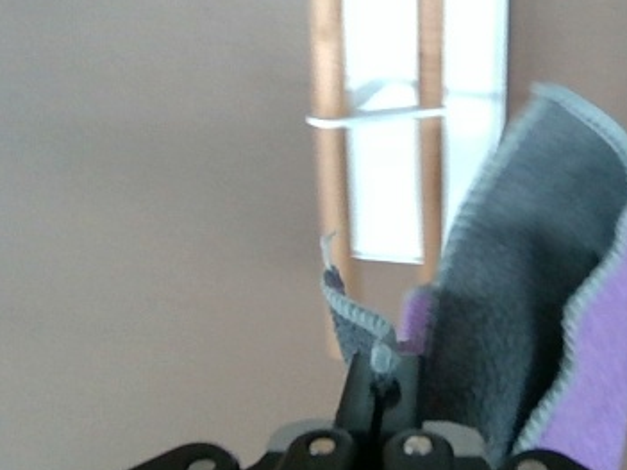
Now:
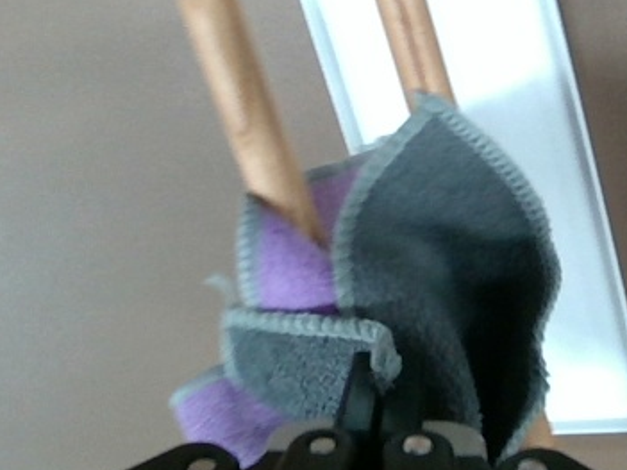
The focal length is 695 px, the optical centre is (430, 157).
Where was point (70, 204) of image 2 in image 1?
[72, 12]
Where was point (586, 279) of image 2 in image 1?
[479, 148]
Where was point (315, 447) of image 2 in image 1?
on the gripper
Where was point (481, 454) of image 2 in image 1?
on the gripper
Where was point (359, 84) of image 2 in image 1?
out of view
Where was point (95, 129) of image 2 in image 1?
out of view
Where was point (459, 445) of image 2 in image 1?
on the gripper
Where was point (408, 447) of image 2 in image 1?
on the gripper
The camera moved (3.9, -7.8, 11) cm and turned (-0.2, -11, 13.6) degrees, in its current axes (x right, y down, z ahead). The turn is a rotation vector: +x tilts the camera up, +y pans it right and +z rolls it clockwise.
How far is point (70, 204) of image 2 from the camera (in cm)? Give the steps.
In image 1: (72, 12)
Lens distortion: small
Corrected for the turn = (72, 12) rotated by (0.2, 11, -13.6) degrees = (204, 87)
Shift in x = 204 - 70 = 134 px
Pixels from centre = 204 - 430 = -226 px
Depth = (focal length * move right - pixels from centre * move ahead) / shift = (695 * 3.9 - (-226) * 11) / 134 = (2710.5 - (-2486)) / 134 = 5196.5 / 134 = 38.8 cm
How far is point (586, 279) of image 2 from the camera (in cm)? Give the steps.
In image 1: (479, 148)
Lens distortion: small
Corrected for the turn = (479, 148) rotated by (0.2, 11, -13.6) degrees = (611, 117)
Shift in y = 117 - 279 = -162 px
Pixels from centre = 117 - 157 = -40 px
Depth = (focal length * move down - pixels from centre * move ahead) / shift = (695 * (-7.8) - (-40) * 11) / (-162) = (-5421 - (-440)) / (-162) = -4981 / (-162) = 30.7 cm
